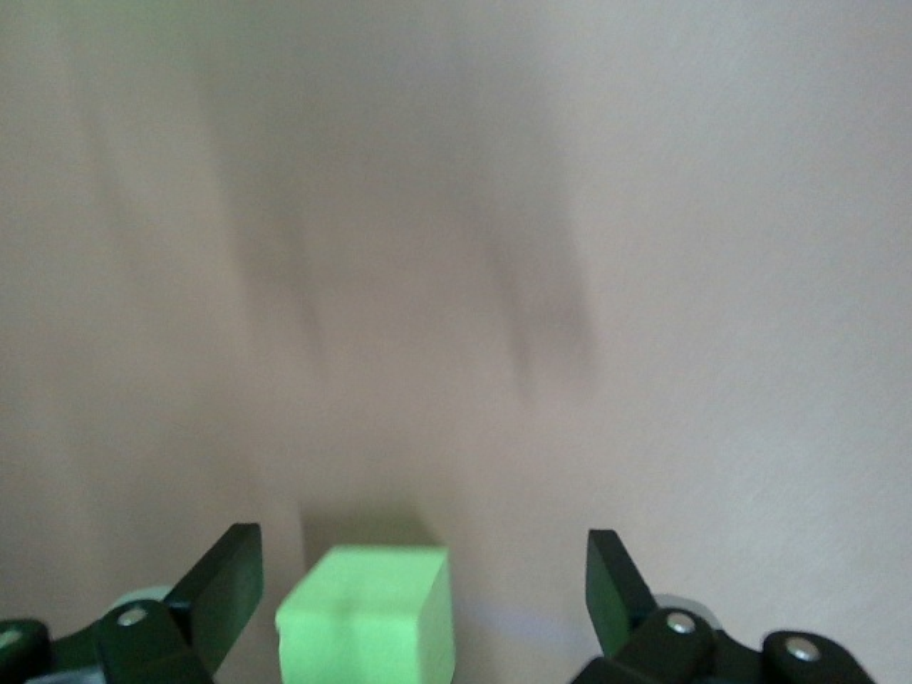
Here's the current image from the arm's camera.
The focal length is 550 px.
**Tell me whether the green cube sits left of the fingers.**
Yes.

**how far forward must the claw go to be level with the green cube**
0.042 metres.

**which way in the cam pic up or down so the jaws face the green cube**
Down.

